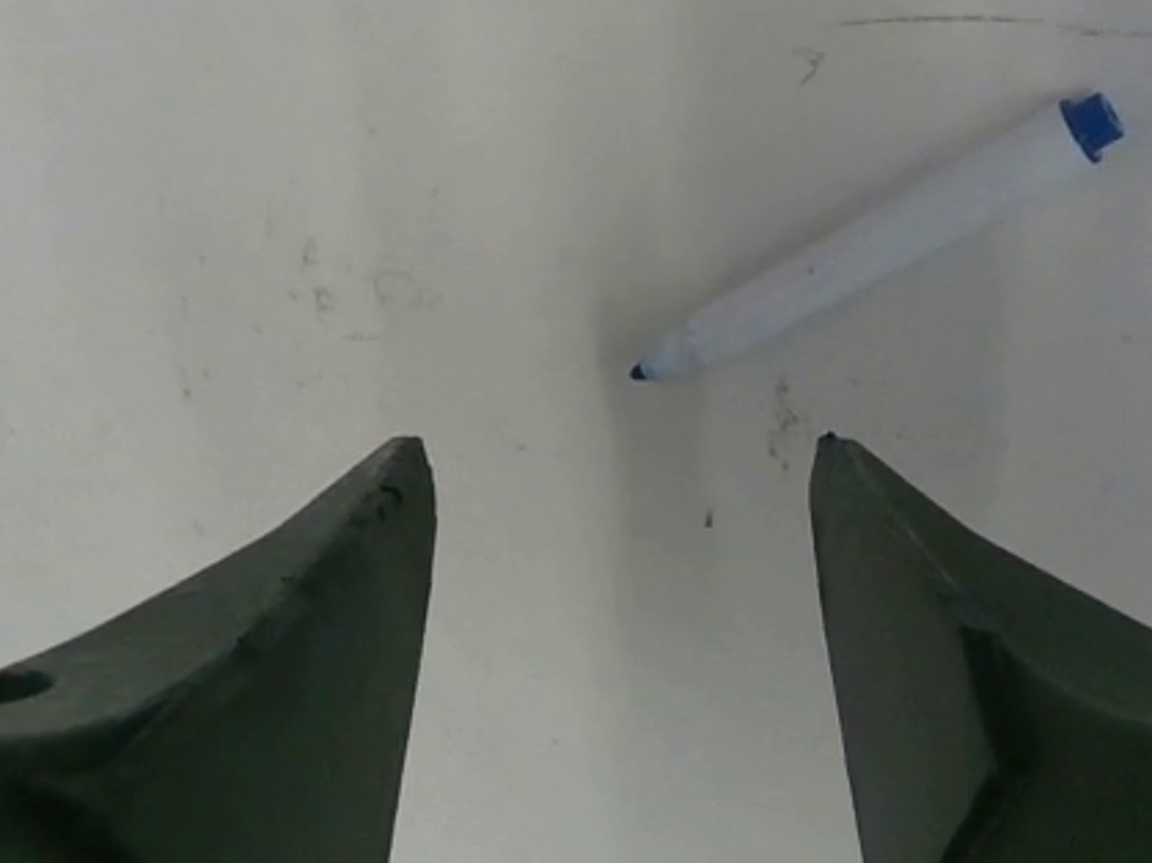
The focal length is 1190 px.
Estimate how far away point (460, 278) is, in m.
0.217
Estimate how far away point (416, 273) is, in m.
0.222
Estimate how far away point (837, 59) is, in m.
0.175
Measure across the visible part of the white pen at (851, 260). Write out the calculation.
Real size ≈ 8.7 cm
Opposite edges: (644, 381), (1113, 110)
Apparent size = √((1113 − 644)² + (381 − 110)²) = 542 px
